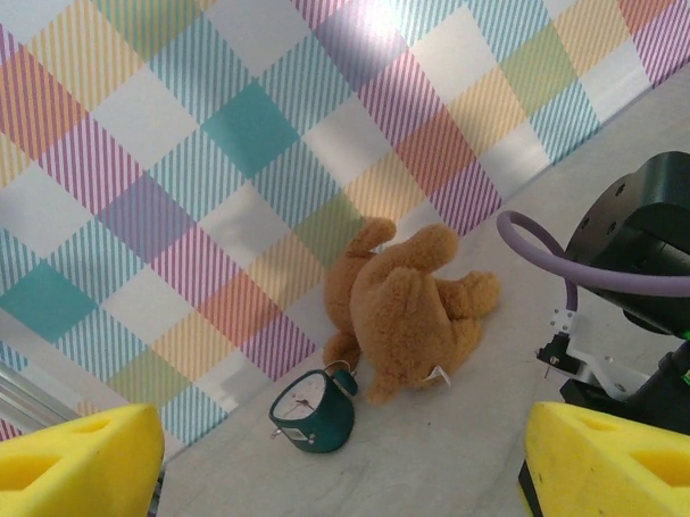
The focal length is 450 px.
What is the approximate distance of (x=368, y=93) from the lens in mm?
567

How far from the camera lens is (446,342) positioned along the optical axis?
1.480 ft

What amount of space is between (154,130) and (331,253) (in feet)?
0.907

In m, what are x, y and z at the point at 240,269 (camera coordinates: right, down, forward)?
(-0.144, 0.016, 0.615)

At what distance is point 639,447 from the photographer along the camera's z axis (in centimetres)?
7.1

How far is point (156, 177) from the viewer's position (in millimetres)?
553

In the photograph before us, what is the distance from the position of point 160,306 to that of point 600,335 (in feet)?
1.732

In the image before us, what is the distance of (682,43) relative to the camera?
62.5cm

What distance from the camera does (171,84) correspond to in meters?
0.520

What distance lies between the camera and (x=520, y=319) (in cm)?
46.7

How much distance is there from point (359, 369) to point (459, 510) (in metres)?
0.226

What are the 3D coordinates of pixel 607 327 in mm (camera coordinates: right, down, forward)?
(234, 62, 397)

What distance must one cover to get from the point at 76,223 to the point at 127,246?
0.065 metres

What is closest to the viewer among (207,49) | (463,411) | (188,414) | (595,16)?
(463,411)

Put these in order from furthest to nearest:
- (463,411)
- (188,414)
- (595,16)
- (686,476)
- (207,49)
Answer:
(188,414) → (595,16) → (207,49) → (463,411) → (686,476)

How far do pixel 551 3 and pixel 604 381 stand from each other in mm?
512

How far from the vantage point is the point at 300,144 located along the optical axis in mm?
573

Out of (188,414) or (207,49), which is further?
(188,414)

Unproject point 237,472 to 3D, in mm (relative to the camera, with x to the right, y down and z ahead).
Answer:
(-139, 275, 567)

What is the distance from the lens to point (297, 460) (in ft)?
1.692

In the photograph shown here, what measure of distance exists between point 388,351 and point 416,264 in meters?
0.093

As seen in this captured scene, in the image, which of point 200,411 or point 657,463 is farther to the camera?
point 200,411

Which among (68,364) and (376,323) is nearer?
(376,323)
